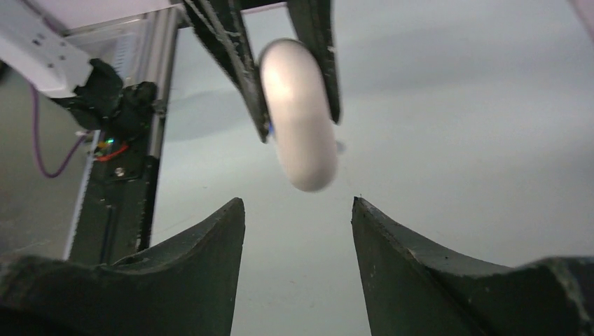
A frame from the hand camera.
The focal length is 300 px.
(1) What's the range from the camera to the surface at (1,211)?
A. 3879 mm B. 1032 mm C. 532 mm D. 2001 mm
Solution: C
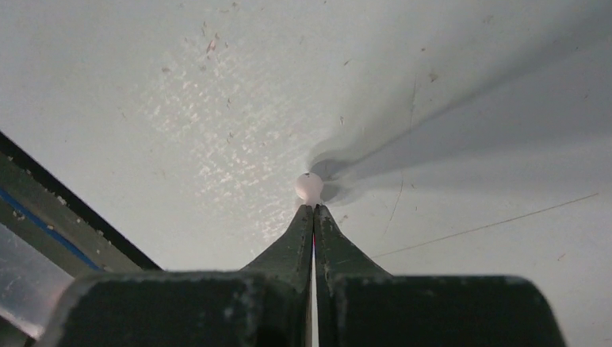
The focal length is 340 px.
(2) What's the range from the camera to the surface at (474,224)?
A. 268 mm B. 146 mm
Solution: B
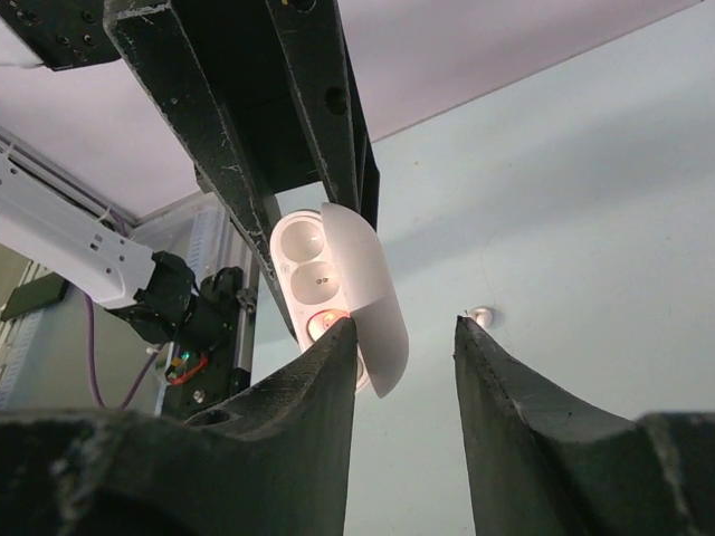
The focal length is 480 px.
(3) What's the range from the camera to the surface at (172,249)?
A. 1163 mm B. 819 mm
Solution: B
